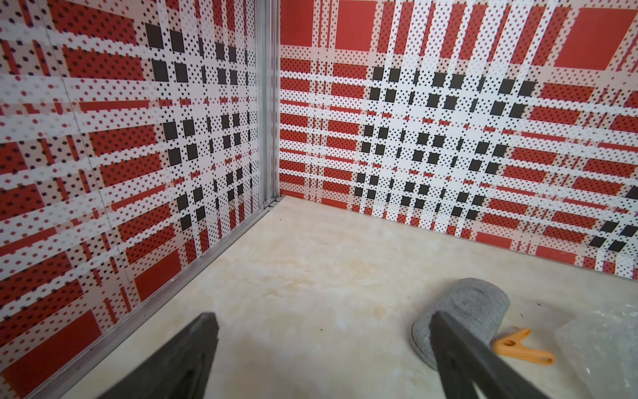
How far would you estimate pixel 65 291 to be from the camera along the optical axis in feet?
0.760

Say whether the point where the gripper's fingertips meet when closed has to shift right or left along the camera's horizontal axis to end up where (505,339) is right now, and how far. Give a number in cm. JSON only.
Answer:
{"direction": "right", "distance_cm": 20.9}

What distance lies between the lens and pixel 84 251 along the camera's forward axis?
240 mm

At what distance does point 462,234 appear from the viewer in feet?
1.676

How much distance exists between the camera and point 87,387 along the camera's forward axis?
0.192m

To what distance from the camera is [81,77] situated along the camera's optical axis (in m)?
0.208

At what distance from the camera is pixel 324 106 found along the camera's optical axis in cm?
48.5

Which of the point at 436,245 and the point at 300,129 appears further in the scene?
the point at 300,129

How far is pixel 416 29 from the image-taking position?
389 mm

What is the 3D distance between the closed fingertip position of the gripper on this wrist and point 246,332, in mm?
194

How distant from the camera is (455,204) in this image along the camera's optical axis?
1.625 ft

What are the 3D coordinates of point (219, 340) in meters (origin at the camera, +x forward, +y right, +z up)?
(0.235, -0.108, -0.141)

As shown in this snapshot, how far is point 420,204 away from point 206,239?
458 millimetres

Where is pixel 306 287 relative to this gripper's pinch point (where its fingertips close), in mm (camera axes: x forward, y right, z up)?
(216, -22, -66)

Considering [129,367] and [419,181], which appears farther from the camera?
[419,181]

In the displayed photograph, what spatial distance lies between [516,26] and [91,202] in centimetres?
62.1

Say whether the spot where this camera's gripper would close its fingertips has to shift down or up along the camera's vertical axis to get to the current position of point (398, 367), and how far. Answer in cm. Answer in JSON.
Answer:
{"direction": "down", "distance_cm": 11.3}

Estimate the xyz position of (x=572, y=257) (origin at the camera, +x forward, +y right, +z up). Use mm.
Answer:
(458, 513, -115)

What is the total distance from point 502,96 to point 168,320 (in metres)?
0.591

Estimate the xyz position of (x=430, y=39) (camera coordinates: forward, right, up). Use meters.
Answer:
(0.390, 0.188, 0.259)

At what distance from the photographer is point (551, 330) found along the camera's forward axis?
28.8 cm

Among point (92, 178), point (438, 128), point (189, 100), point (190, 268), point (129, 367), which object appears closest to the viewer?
point (129, 367)

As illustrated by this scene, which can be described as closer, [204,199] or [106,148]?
[106,148]

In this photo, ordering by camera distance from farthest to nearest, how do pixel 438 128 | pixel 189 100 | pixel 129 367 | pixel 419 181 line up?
pixel 419 181 → pixel 438 128 → pixel 189 100 → pixel 129 367

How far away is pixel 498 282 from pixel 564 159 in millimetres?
254

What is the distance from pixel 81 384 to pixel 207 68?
36.9cm

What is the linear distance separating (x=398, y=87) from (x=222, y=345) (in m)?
0.471
